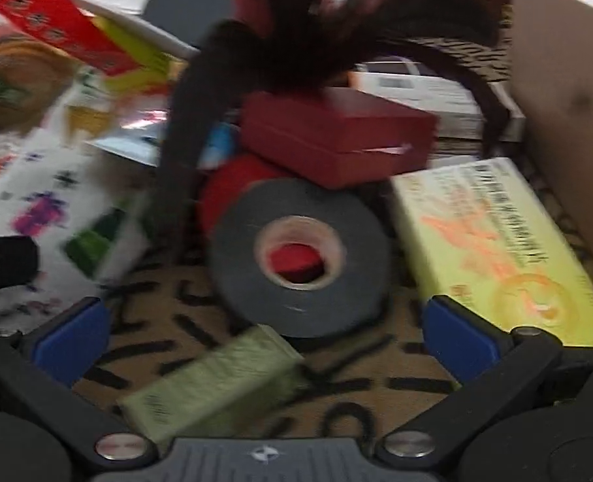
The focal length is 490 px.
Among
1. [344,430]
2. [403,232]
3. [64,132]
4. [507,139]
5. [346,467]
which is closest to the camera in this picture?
[346,467]

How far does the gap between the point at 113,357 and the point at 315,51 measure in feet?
0.562

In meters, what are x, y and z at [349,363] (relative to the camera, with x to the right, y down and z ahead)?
(0.021, 0.048, 0.186)

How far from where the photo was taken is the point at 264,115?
0.228m

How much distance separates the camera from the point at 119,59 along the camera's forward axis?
255 mm

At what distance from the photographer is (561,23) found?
217mm

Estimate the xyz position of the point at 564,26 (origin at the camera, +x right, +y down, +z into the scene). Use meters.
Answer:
(0.146, -0.109, 0.212)

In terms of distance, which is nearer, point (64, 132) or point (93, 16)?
point (64, 132)

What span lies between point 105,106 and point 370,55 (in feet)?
0.415

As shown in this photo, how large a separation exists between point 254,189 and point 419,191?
76 millimetres

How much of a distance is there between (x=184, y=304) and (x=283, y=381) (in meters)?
0.068

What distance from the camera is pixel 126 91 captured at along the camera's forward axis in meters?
0.286

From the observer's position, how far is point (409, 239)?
0.689ft

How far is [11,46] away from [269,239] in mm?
185

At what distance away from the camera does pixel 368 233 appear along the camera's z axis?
0.678 ft

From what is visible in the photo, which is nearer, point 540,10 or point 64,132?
point 64,132

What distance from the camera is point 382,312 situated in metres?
0.203

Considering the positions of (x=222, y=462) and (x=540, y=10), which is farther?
(x=540, y=10)

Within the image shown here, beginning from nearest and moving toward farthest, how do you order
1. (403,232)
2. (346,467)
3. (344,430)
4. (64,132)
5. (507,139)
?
(346,467), (344,430), (64,132), (403,232), (507,139)

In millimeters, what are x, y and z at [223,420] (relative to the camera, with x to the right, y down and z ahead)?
(-24, 62, 156)

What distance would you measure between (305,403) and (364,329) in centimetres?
4.2

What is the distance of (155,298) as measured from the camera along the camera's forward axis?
217 millimetres

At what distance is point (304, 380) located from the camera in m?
0.182
